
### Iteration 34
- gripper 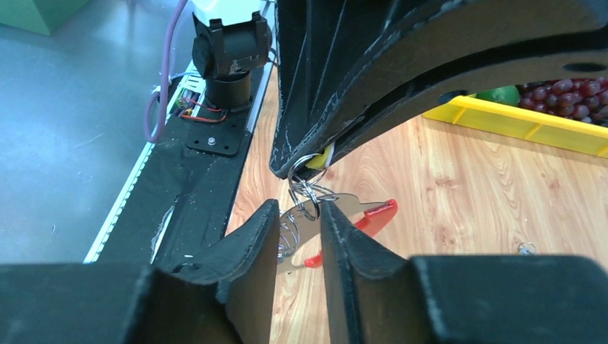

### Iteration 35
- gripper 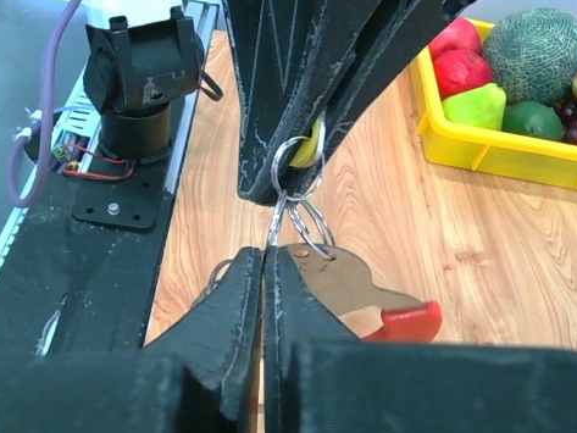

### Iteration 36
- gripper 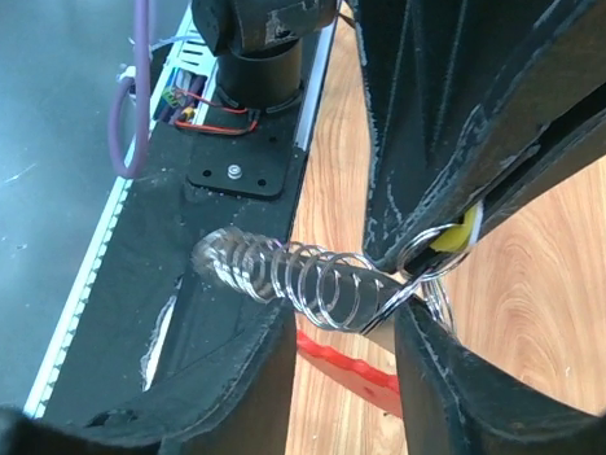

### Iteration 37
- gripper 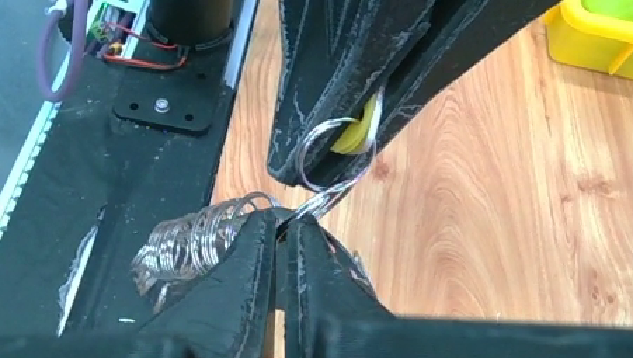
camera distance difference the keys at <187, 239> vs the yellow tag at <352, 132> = 4.5 cm.
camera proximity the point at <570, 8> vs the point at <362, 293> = The point at <362, 293>.
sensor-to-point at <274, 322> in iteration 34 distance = 32.2 cm.
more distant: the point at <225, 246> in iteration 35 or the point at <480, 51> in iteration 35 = The point at <480, 51> in iteration 35.
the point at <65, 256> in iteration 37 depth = 36.2 cm.
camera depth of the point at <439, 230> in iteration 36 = 11.5 cm.
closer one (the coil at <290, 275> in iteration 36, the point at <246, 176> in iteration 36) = The coil at <290, 275> in iteration 36.
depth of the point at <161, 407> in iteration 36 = 8.1 cm.
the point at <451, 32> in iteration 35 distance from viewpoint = 65.1 cm.
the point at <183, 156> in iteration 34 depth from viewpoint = 41.2 cm.
